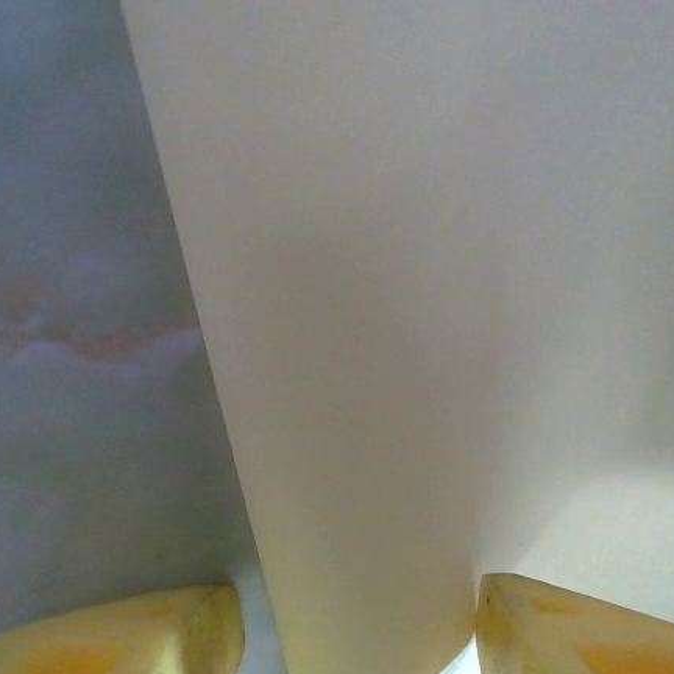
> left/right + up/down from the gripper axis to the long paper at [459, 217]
Right 1.5 centimetres, up 5.1 centimetres.
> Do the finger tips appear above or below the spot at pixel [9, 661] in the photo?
Above.
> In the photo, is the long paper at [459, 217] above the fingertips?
Yes.
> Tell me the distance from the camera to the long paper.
8.3 centimetres.
